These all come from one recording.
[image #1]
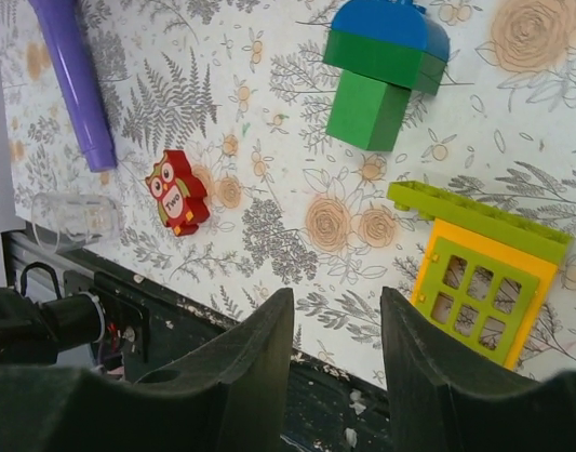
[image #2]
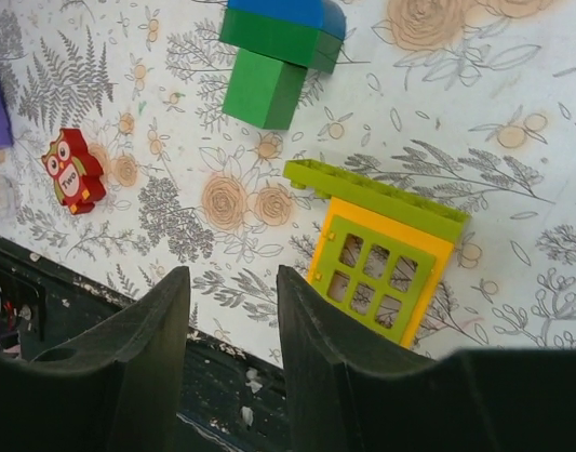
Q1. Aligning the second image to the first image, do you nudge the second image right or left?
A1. right

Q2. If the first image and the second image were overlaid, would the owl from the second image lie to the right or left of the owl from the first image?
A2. left

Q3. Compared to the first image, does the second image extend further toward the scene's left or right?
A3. right

